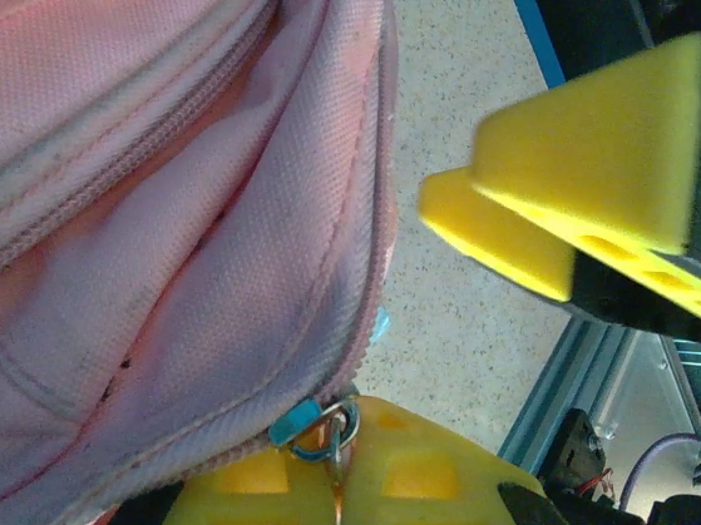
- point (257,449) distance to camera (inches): 2.8
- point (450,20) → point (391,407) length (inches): 13.6
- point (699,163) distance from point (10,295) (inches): 5.0
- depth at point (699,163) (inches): 2.9
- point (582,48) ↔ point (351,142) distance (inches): 18.1
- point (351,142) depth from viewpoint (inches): 3.6
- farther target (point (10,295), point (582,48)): point (582,48)
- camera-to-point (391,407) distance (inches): 3.4
